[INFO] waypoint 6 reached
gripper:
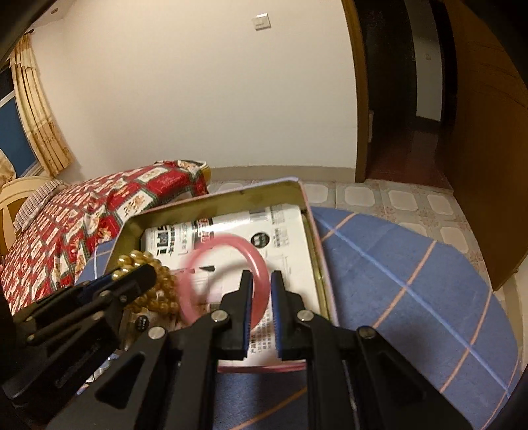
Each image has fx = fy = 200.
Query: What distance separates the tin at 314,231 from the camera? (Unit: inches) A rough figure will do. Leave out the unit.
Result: 5
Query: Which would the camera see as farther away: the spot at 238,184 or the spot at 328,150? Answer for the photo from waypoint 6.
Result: spot at 238,184
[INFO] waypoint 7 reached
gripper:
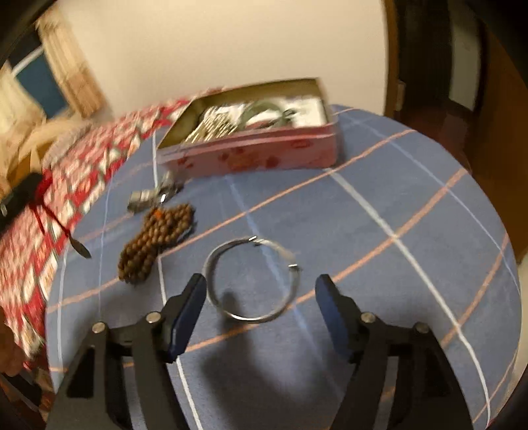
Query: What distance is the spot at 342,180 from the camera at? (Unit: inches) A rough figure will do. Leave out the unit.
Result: 7
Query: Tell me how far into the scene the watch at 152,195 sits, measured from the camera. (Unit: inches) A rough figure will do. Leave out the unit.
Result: 8
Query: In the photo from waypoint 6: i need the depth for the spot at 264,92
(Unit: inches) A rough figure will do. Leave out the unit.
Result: 38
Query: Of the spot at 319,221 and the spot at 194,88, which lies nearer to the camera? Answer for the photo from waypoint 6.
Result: spot at 319,221
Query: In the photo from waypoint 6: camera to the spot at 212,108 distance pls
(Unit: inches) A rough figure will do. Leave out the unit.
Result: 44
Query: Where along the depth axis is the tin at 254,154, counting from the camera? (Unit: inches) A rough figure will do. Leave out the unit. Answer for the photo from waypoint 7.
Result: 7
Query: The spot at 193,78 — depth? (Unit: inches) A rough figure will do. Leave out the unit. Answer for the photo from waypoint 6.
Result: 38
